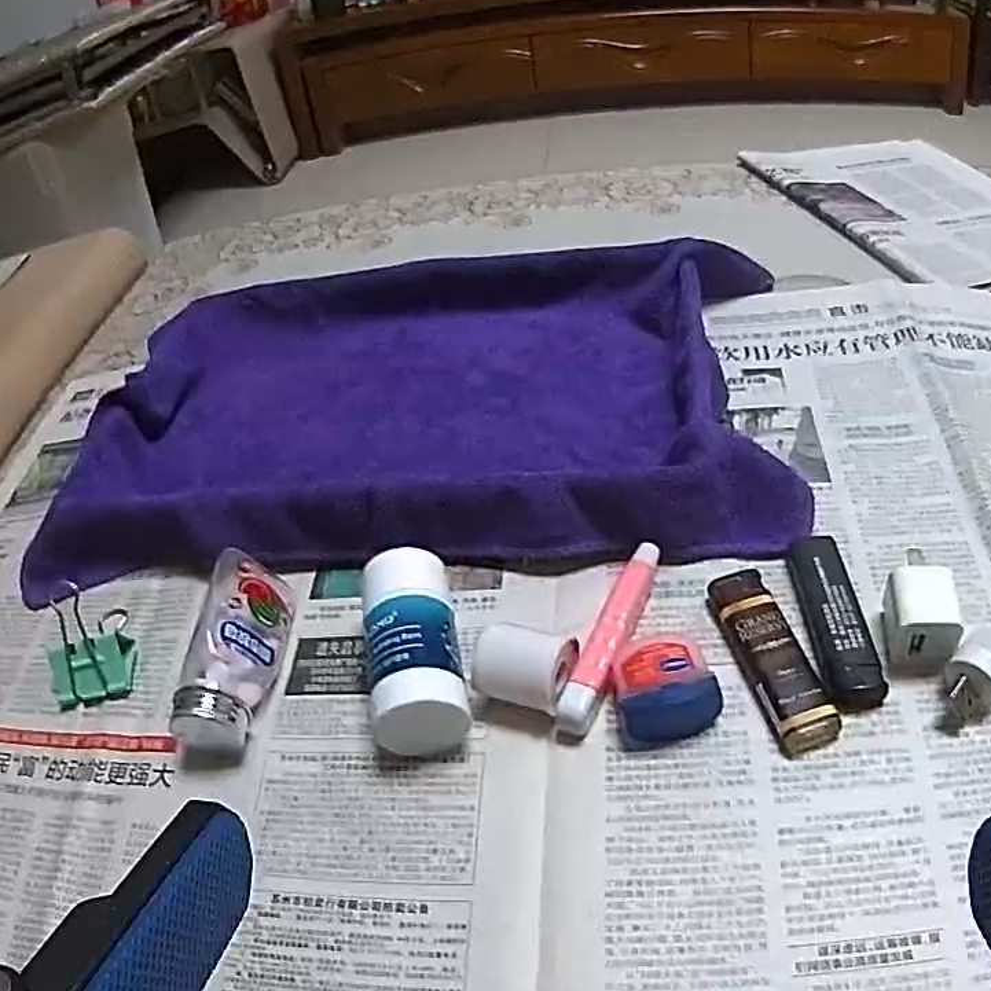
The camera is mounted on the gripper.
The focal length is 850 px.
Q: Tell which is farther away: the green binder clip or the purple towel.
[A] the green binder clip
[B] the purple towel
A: B
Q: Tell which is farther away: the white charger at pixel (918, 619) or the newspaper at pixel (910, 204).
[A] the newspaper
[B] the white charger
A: A
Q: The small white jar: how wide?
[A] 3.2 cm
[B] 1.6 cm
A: A
